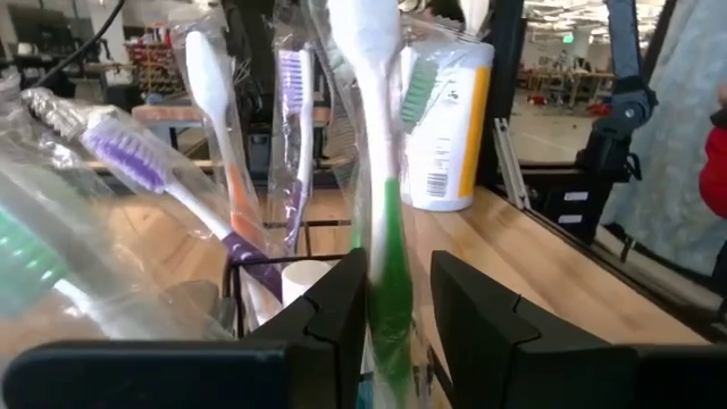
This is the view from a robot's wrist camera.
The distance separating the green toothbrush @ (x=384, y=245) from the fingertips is 1.3 centimeters.
